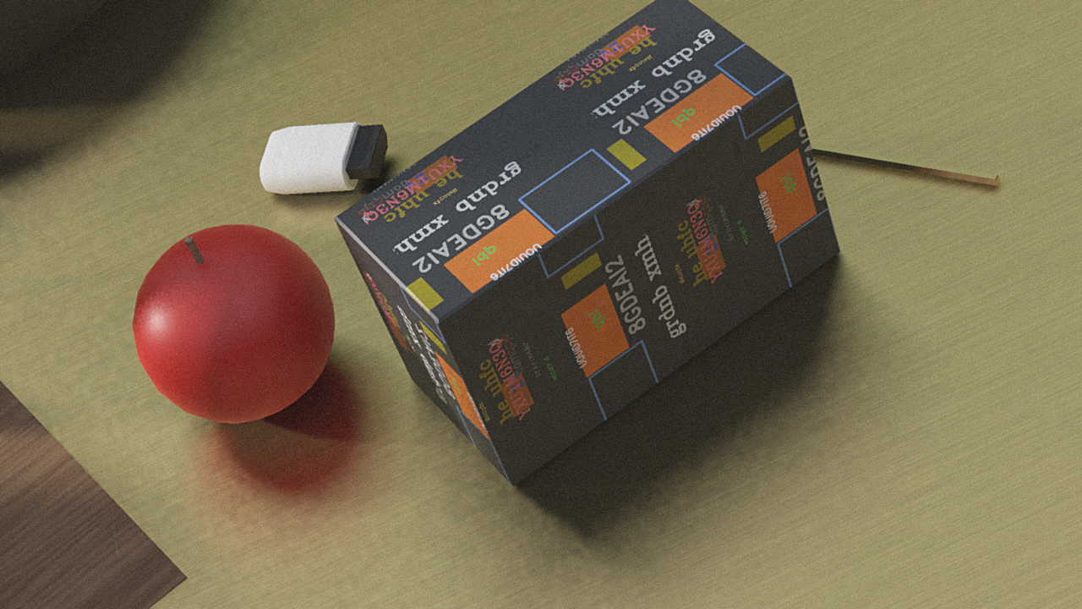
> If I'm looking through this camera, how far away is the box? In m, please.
0.730
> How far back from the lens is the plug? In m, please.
0.871
